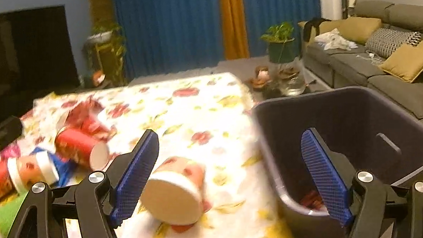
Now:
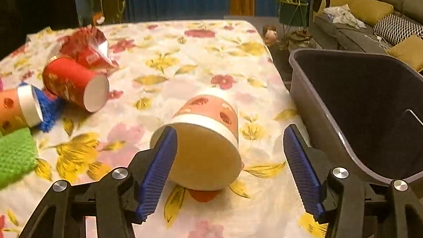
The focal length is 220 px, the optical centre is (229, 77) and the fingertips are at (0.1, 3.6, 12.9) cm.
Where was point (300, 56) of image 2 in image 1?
[261, 110]
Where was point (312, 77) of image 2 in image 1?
[268, 129]
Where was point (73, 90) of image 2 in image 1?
[81, 154]
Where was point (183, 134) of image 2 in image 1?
[158, 187]
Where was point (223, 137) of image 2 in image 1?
[185, 187]
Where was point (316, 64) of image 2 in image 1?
[277, 114]
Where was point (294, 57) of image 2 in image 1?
[254, 112]
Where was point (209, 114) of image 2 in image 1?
[176, 171]
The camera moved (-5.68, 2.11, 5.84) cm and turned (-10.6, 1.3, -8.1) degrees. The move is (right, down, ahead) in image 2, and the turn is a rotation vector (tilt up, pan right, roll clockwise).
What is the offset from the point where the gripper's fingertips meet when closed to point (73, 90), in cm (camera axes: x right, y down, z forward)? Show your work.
Match in image 1: (81, 154)
Lens distortion: too large to triangulate
Estimated depth ≈ 21.9 cm
Right of the camera ≈ -19.1 cm
Down from the camera ≈ 1.6 cm
Offset = (right, down, depth) − fingertips = (-19.1, 1.6, 21.9) − (0.1, 3.6, 12.9) = (-19.2, -2.0, 9.0) cm
Would closing now pinch that exact spot? no
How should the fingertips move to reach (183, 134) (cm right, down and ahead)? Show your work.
Match in image 1: (158, 187)
Lens distortion: too large to triangulate
Estimated depth ≈ 14.2 cm
Right of the camera ≈ -3.1 cm
Down from the camera ≈ 3.9 cm
Offset = (right, down, depth) − fingertips = (-3.1, 3.9, 14.2) − (0.1, 3.6, 12.9) = (-3.2, 0.3, 1.3) cm
Would closing now pinch that exact spot? maybe
